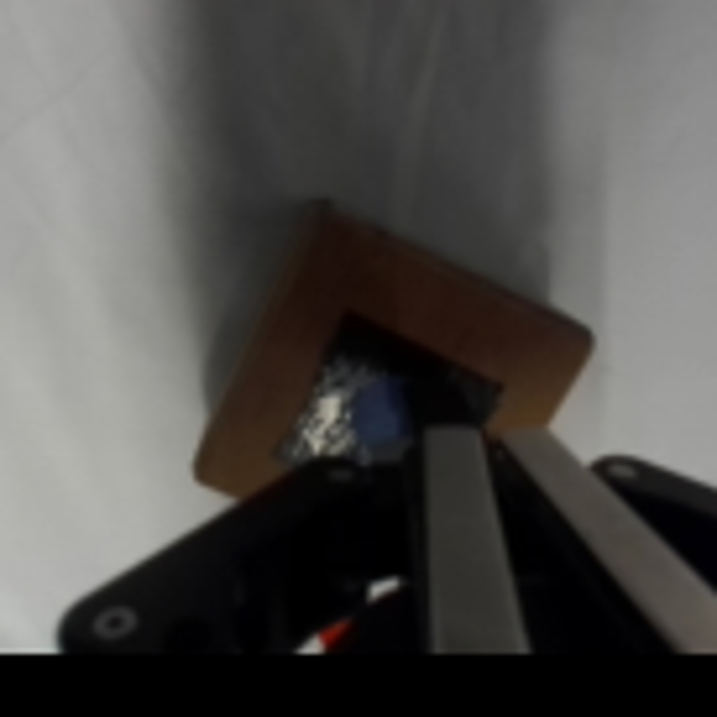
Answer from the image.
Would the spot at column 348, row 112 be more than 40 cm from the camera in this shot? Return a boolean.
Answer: false
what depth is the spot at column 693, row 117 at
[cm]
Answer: 20.6 cm
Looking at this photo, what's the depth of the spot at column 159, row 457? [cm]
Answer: 22.4 cm
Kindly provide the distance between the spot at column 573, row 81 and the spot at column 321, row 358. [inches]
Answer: 4.6 in
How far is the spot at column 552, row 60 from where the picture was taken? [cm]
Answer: 19.7 cm
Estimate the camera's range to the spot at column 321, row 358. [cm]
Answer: 17.9 cm
